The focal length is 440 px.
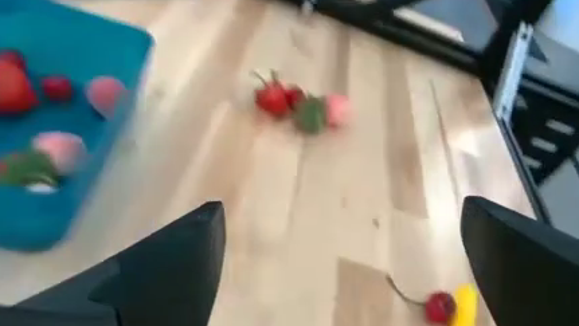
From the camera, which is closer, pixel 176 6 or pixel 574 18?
pixel 176 6

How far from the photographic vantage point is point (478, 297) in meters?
0.366

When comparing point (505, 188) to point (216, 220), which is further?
point (505, 188)

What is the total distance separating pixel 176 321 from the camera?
79 mm

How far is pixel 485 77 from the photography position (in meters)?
0.694

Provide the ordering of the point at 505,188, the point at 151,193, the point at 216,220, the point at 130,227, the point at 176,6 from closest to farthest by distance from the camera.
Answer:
the point at 216,220 < the point at 130,227 < the point at 151,193 < the point at 505,188 < the point at 176,6

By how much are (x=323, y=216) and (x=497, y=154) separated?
0.301 m

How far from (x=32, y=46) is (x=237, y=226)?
0.738ft

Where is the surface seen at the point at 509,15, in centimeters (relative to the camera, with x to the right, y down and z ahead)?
(33.7, -22.6, 64.3)

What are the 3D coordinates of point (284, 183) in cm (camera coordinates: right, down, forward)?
(-0.4, 1.7, 38.2)

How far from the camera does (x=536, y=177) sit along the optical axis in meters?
0.799

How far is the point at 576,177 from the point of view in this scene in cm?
239.4

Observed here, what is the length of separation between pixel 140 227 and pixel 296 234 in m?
0.117

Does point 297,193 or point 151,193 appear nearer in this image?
point 151,193

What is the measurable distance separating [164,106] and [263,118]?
3.80 inches

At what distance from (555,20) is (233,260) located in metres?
4.679

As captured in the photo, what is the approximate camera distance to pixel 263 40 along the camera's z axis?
0.548m

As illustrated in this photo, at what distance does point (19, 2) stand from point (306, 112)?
0.257 meters

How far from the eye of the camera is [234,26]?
0.551m

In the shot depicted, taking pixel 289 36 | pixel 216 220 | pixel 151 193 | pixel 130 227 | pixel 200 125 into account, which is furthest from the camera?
pixel 289 36

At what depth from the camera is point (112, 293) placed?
0.208ft

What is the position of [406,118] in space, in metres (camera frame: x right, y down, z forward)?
(0.145, -0.055, 0.534)

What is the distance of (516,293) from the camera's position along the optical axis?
0.083 meters
